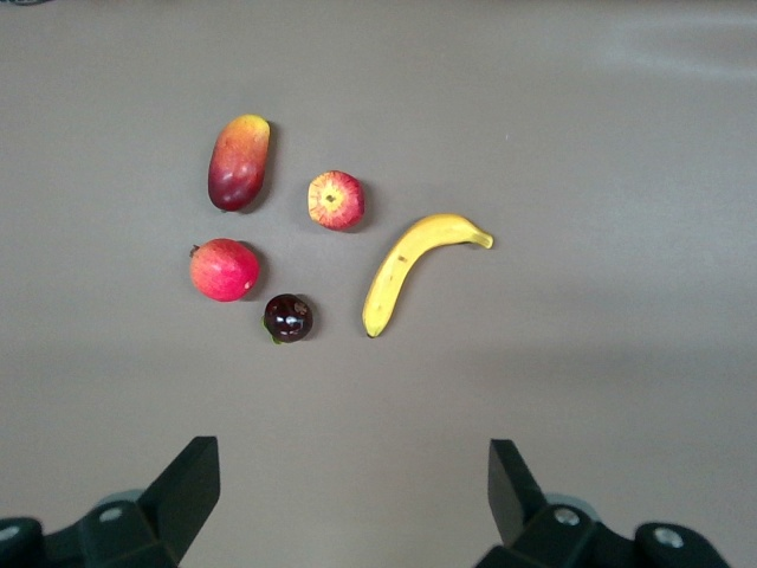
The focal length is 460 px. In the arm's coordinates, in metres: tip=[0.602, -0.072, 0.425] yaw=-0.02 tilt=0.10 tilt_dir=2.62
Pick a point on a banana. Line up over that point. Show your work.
Banana: pixel (440, 230)
Where the gripper would land: (405, 324)
Error right in the image ≈ 0.046 m
Error up in the image ≈ 0.116 m
Image right, in the arm's axes = (cos(yaw), sin(yaw)) = (cos(-0.02), sin(-0.02)) = (1.000, -0.020)
Image up, in the arm's axes = (-sin(yaw), cos(yaw)) = (0.020, 1.000)
Move = error right · image right + error up · image up = 0.046 · (1.000, -0.020) + 0.116 · (0.020, 1.000) = (0.048, 0.115) m
Goal = tip + move = (0.602, -0.072) + (0.048, 0.115) = (0.650, 0.043) m
Length of the move = √(0.048² + 0.115²) = 0.125 m
Lined up to begin with (within 0.02 m)? 0.125 ≥ 0.02, so no
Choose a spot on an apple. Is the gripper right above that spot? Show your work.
Apple: pixel (335, 192)
Where the gripper would land: (405, 324)
Error right in the image ≈ -0.074 m
Error up in the image ≈ 0.161 m
Image right, in the arm's axes = (cos(yaw), sin(yaw)) = (cos(-0.02), sin(-0.02)) = (1.000, -0.020)
Image up, in the arm's axes = (-sin(yaw), cos(yaw)) = (0.020, 1.000)
Move = error right · image right + error up · image up = -0.074 · (1.000, -0.020) + 0.161 · (0.020, 1.000) = (-0.071, 0.162) m
Goal = tip + move = (0.602, -0.072) + (-0.071, 0.162) = (0.531, 0.090) m
Length of the move = √((-0.071)² + 0.162²) = 0.177 m
Lined up (within 0.02 m)? 0.177 ≥ 0.02, so no
